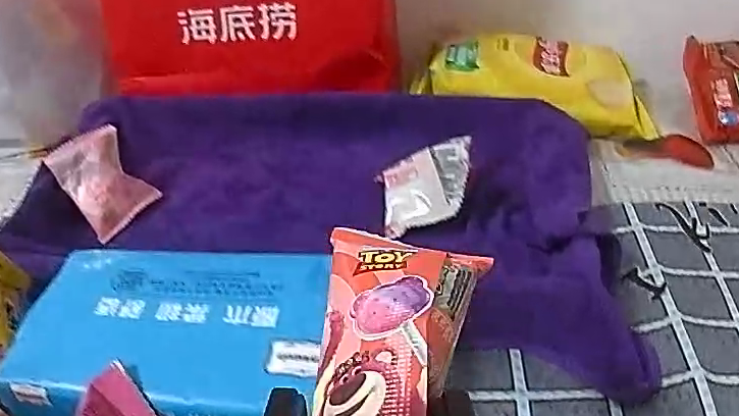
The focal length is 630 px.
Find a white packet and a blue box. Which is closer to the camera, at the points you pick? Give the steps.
White packet: at (429, 178), depth ≈ 36.9 cm
Blue box: at (174, 342), depth ≈ 23.0 cm
Comparison: 23.0 < 36.9
Answer: blue box
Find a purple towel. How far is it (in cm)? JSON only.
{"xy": [317, 178], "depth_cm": 42.2}
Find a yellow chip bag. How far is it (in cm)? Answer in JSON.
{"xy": [536, 76], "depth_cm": 46.4}
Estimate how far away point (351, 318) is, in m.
0.115
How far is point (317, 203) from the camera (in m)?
0.400
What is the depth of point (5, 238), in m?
0.327
